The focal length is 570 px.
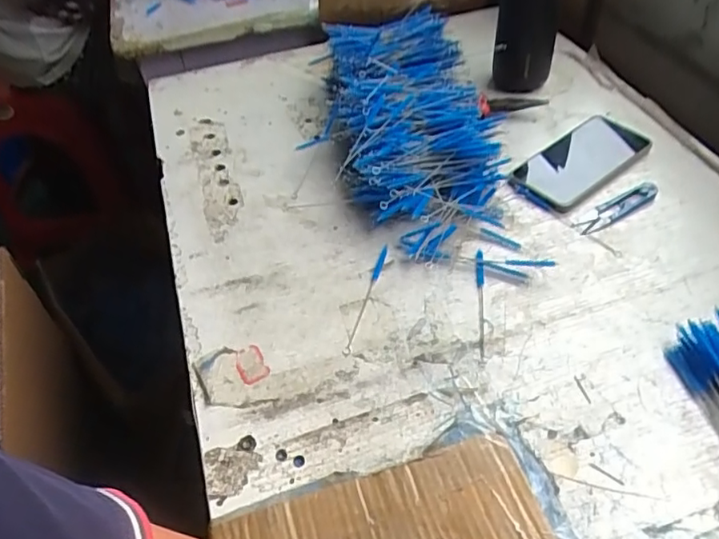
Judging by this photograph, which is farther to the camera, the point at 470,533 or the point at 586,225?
the point at 586,225

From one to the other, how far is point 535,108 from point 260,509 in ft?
1.871

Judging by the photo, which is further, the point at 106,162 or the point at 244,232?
the point at 106,162

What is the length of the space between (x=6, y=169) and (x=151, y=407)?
0.699 meters

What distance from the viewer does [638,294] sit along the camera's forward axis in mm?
520

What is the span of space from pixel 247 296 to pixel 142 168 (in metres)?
0.870

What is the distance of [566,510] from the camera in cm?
39.5

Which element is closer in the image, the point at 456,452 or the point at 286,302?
the point at 456,452

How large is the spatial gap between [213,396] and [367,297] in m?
0.162

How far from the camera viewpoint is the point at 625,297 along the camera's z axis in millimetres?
518

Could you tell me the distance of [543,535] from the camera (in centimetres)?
38.0

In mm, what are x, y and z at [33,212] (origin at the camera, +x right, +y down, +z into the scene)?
(-778, -136, 1360)

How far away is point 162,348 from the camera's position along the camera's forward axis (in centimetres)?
131.9

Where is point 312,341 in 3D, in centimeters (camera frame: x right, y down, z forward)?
(-4.1, 6.3, 50.2)

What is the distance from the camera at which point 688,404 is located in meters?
0.445

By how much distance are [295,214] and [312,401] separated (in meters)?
0.224

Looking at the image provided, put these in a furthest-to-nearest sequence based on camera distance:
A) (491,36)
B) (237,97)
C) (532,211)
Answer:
(237,97)
(491,36)
(532,211)

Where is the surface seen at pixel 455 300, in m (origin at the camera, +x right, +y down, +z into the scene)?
(0.088, 0.028, 0.523)

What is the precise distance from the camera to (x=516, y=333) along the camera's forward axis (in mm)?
494

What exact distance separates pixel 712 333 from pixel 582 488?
172 millimetres

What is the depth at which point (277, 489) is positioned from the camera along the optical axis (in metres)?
0.418

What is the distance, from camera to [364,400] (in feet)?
1.513

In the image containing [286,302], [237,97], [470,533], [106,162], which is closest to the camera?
[470,533]
